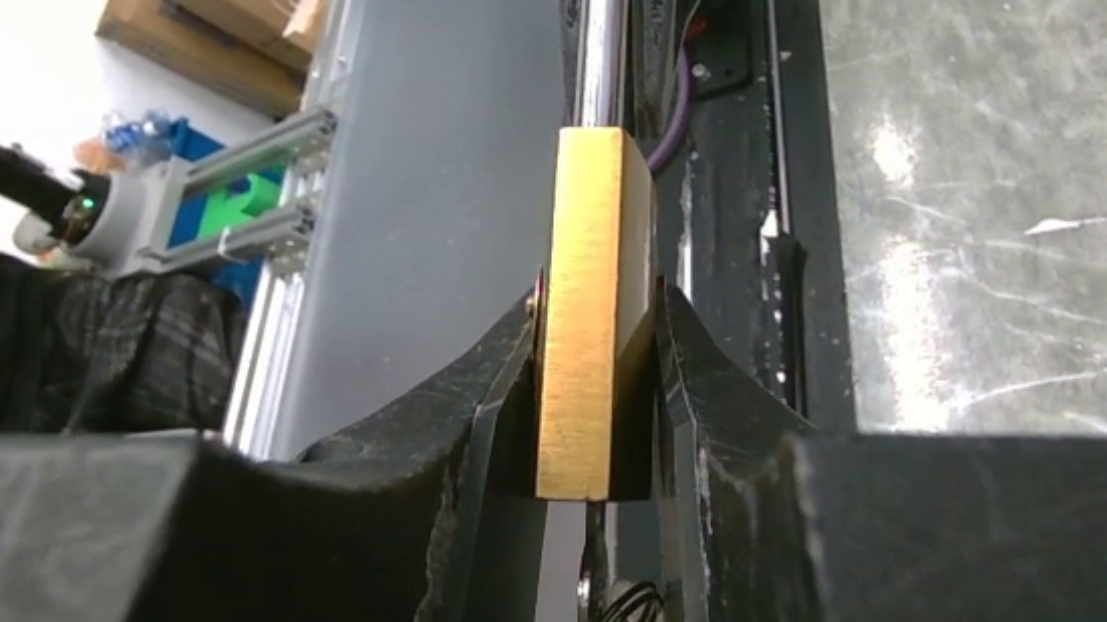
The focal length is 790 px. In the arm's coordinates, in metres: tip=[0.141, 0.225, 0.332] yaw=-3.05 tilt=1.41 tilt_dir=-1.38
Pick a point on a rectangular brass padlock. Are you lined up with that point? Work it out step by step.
Rectangular brass padlock: pixel (588, 228)
Going straight down, the gripper lands at: (978, 513)
Offset right in the picture ≈ 0.025 m (measured in the arm's xy plane; from this camera angle, the point appears left of the landing spot)
Offset up in the picture ≈ -0.009 m (measured in the arm's xy plane; from this camera angle, the point appears above the landing spot)
Picture right, in the arm's axes = (cos(yaw), sin(yaw)) = (cos(-3.05), sin(-3.05)) = (-0.996, -0.091)
Picture up, in the arm's axes = (-sin(yaw), cos(yaw)) = (0.091, -0.996)
Move = offset right × picture right + offset up × picture up = 0.025 × (-0.996, -0.091) + (-0.009) × (0.091, -0.996) = (-0.026, 0.007) m
Target = tip + move = (0.141, 0.225) + (-0.026, 0.007) = (0.115, 0.232) m
Length of the move = √((-0.026)² + 0.007²) = 0.027 m
Lined up (within 0.02 m)? 0.027 ≥ 0.02, so no
